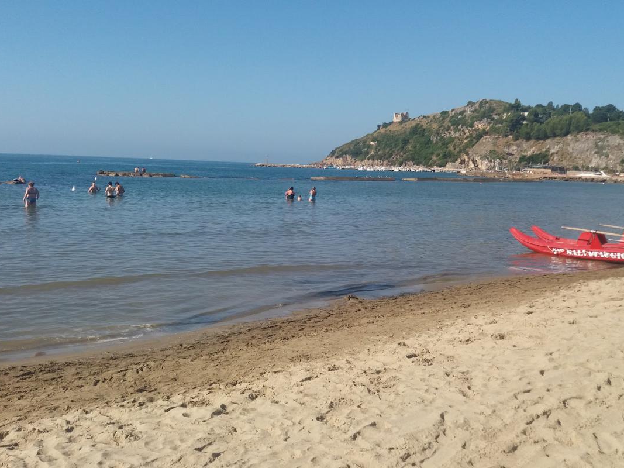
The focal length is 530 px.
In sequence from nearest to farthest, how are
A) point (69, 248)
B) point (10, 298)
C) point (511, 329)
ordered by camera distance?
1. point (511, 329)
2. point (10, 298)
3. point (69, 248)

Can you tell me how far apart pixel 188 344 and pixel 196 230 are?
14129 mm

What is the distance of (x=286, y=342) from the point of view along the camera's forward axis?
311 inches

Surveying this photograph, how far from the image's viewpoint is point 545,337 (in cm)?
687

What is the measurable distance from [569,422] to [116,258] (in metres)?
12.8

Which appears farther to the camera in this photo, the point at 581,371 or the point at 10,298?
the point at 10,298

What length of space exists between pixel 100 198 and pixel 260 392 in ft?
119

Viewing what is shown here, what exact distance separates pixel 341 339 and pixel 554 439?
394 cm

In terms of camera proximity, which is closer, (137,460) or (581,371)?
(137,460)

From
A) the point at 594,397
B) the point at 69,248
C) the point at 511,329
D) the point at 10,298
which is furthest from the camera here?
the point at 69,248

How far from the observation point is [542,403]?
4859mm

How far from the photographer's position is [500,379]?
18.0ft

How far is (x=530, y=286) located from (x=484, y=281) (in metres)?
1.36

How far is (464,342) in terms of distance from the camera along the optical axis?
22.8 ft

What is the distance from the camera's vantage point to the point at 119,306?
10.1 metres

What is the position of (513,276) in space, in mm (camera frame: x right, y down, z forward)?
(5415, 1142, 14121)

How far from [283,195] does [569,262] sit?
119 feet

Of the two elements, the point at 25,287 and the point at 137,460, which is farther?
the point at 25,287

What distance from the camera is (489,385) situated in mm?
5354

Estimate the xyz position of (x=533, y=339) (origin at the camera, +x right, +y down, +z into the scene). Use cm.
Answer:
(288, 137, 682)

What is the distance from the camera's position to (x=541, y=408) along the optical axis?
4.77 m

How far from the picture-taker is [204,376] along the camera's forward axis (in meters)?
6.41

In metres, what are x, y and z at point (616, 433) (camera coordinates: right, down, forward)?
(2.51, 1.64, 4.31)
